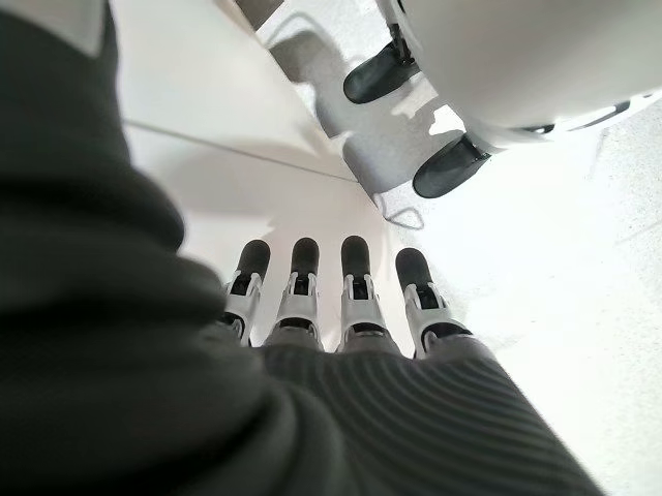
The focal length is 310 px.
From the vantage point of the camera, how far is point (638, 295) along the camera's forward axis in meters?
0.44

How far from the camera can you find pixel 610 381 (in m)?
0.47

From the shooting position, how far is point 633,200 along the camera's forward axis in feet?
1.41

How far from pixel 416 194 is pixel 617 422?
18.75 inches

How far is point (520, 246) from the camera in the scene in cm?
49.6

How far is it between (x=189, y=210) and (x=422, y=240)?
1.576ft

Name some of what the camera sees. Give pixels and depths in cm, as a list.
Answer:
- pale floor (548, 280): 48.6 cm

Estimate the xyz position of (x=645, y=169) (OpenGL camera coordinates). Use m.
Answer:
(0.476, 0.112, -0.420)

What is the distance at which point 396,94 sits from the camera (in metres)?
0.54

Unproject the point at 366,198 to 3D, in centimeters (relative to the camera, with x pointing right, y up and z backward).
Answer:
(10.6, 8.8, -52.8)

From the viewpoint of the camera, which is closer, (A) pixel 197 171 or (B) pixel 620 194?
(A) pixel 197 171

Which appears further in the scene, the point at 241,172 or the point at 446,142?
the point at 446,142

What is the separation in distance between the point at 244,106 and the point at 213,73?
3.8cm

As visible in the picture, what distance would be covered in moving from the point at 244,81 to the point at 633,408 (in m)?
0.73

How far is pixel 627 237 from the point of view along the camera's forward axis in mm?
437

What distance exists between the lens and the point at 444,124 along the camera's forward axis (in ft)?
1.70

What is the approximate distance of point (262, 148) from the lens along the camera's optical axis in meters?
0.28

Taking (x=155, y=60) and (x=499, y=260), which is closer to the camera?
(x=155, y=60)
